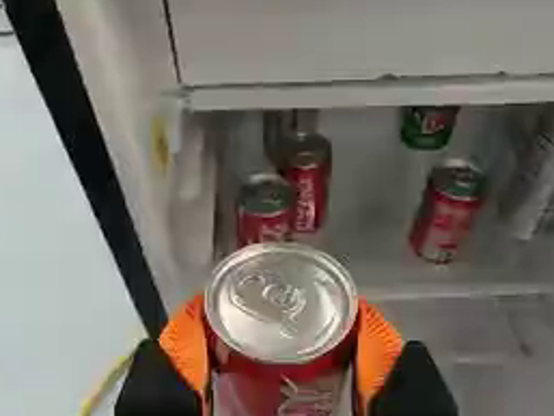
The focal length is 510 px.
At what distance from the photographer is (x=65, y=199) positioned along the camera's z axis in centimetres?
114.1

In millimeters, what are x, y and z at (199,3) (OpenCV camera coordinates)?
(-40, -106, 273)

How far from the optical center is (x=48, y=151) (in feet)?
4.08

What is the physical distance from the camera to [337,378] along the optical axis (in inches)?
6.94

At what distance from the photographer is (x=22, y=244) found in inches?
41.72

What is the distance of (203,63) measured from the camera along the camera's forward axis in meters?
0.31

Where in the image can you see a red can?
[281, 399]

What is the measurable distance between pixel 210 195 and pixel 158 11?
216 mm

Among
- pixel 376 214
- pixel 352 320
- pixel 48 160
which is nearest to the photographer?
pixel 352 320

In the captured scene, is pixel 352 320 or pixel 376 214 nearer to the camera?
pixel 352 320

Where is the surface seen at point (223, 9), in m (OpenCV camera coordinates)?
(-0.028, -0.104, 0.277)

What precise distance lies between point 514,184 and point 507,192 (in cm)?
1.6

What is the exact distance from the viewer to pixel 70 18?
206 millimetres

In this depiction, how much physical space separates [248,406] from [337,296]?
0.165 feet

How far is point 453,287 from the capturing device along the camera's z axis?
0.52 m

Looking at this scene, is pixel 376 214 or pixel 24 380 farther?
pixel 24 380

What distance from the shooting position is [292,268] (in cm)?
18.7

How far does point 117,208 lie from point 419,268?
349mm
